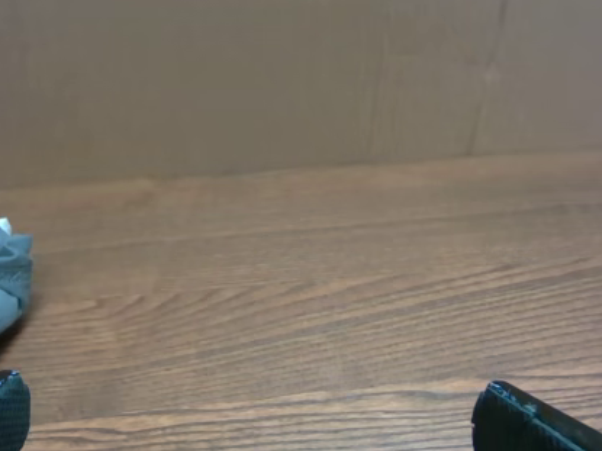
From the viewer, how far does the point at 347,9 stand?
1.769 feet

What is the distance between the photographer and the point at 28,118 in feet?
1.722

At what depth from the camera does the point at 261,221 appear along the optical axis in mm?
502

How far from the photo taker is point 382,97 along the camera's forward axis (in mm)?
605

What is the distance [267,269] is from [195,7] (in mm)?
299

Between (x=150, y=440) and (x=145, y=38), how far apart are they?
420 mm

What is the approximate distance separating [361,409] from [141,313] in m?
0.184

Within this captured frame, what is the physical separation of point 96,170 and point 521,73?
21.80 inches

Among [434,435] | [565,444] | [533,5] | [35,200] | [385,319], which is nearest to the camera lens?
[565,444]

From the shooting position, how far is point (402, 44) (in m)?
0.574

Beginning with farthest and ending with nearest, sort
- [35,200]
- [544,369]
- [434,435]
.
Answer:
[35,200] > [544,369] > [434,435]

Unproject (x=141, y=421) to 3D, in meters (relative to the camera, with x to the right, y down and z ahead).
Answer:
(-0.098, 0.120, 0.278)

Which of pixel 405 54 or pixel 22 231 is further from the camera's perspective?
pixel 405 54

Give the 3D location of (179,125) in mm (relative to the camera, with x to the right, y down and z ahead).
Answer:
(-150, -123, 567)

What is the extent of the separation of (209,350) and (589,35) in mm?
605

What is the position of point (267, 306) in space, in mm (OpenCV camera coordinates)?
(-28, 65, 377)

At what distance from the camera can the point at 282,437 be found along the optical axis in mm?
274

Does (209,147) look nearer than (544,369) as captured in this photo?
No

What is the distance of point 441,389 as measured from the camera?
31.1 centimetres

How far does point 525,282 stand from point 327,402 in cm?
22.1

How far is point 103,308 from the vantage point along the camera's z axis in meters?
0.368

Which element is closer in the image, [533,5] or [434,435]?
[434,435]

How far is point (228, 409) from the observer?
0.289 meters
